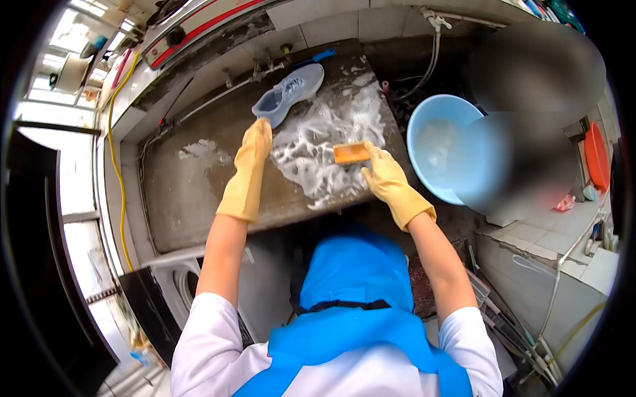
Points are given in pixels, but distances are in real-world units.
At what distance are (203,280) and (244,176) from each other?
0.707ft

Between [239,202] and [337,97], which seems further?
[337,97]

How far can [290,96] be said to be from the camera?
573 millimetres

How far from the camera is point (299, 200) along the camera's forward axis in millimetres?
648

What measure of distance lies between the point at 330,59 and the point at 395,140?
38.2 centimetres

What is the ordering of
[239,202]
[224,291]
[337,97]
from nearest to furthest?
[224,291] < [239,202] < [337,97]

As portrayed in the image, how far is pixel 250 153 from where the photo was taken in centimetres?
40.8

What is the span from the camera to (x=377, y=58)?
731 millimetres

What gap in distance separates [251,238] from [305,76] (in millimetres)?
653

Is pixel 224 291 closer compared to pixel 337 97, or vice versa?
pixel 224 291

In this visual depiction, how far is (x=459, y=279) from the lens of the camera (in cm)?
24.8

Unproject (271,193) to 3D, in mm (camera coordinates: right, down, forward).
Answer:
(-151, 12, 674)

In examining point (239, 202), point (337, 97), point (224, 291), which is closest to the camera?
point (224, 291)

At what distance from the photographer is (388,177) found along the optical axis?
1.453 feet

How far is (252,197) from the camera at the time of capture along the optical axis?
386mm

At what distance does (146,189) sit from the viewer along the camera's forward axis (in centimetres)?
77.1

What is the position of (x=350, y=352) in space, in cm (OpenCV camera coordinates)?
(3.9, 18.5, 17.7)

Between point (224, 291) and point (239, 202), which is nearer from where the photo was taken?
point (224, 291)

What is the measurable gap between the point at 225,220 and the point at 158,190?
2.424ft

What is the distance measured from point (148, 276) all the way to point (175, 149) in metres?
0.565

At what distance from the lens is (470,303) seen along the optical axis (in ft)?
0.705

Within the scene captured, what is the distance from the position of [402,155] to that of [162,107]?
3.040ft

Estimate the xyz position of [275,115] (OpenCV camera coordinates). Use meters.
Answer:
(-0.131, -0.239, 0.615)
